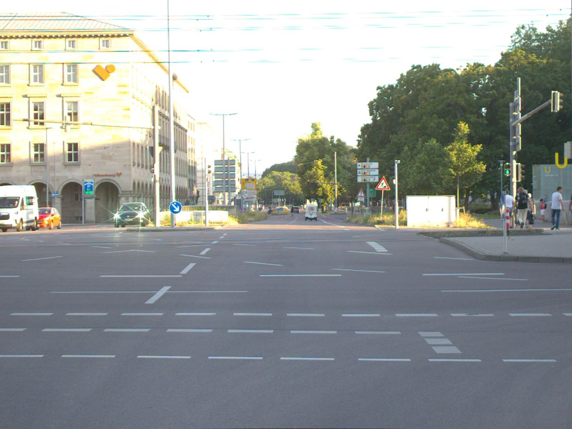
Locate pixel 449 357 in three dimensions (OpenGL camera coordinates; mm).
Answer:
(1632, -1415, -12220)

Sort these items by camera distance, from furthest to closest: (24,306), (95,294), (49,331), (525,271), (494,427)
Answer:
(525,271), (95,294), (24,306), (49,331), (494,427)

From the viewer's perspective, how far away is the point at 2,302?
1799 centimetres

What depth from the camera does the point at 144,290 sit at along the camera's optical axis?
19982 mm

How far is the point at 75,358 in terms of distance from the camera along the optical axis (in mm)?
11964

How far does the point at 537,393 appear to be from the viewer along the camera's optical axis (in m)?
10.2

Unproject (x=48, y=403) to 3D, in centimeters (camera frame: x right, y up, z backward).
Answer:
(-182, -144, -943)

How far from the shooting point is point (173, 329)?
14558mm

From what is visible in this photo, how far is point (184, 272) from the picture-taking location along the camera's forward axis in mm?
24505

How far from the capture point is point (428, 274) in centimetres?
2329

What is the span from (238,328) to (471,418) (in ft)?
19.5

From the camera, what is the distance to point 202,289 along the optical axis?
20.1 m

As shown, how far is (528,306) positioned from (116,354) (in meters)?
7.12

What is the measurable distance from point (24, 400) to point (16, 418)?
0.77 m

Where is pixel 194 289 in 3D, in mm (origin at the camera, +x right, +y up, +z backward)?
(-1504, -1220, -20073)

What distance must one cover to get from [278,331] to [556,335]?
10.5ft

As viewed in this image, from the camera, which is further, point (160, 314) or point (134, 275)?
point (134, 275)

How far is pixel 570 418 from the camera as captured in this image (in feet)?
29.7

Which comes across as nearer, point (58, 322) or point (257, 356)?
point (257, 356)

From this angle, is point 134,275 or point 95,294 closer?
point 95,294

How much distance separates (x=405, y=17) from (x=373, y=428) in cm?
2781

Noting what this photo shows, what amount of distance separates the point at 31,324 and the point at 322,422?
23.8 ft

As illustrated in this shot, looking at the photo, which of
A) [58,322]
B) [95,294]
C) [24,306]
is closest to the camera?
[58,322]
